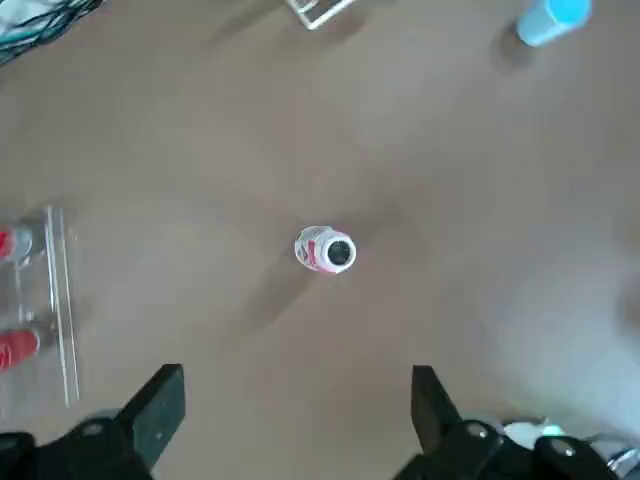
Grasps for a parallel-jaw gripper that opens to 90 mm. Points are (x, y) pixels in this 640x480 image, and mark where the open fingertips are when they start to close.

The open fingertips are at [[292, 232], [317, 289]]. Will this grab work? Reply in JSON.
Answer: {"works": false, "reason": "slips"}

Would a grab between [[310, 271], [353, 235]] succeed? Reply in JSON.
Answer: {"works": true}

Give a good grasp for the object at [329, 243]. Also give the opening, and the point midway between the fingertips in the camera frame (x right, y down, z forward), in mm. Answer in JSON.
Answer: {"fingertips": [[324, 280], [334, 222]], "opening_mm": 70, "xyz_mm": [10, 7, 468]}

